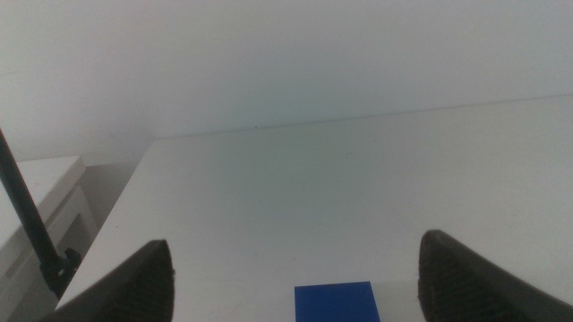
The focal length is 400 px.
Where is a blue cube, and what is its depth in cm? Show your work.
Pixel: (337, 302)
Opposite edges: (295, 301), (374, 301)
Apparent size = 374 - 295 = 79 px
Actual size ≈ 5.0 cm
Distance from the camera = focal length × actual size / apparent size = 400 × 5.0 / 79 = 25.3 cm
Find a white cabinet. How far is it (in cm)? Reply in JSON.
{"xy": [45, 193], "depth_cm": 53.1}
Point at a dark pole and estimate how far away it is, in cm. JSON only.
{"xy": [32, 223], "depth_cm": 45.5}
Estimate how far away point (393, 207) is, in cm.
42.4
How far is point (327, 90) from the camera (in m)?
0.599
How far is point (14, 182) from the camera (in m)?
0.434
